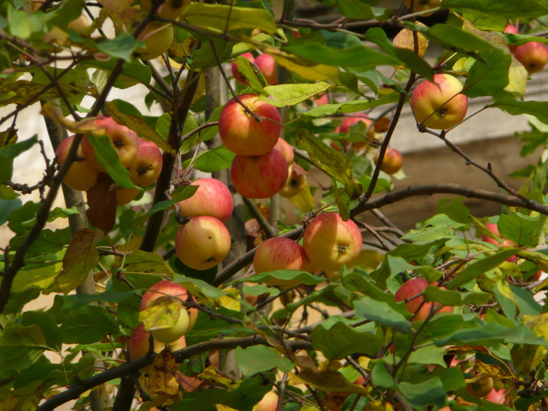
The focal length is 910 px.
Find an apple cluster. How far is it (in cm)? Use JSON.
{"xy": [313, 251], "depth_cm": 91.3}
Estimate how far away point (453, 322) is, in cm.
72.1
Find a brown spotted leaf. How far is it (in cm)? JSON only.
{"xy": [79, 259], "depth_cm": 81.8}
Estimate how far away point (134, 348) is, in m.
0.886
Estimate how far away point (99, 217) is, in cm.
83.8
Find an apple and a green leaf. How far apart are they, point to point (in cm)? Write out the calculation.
Apple: pixel (249, 128), depth ≈ 85.6 cm
Green leaf: pixel (292, 93), depth ≈ 85.2 cm
Gap across the image ≈ 5.2 cm
Depth gap = 85.6 − 85.2 = 0.4 cm
Total distance = √(gap across the image² + depth gap²) = √(5.2² + 0.4²) = 5.2 cm
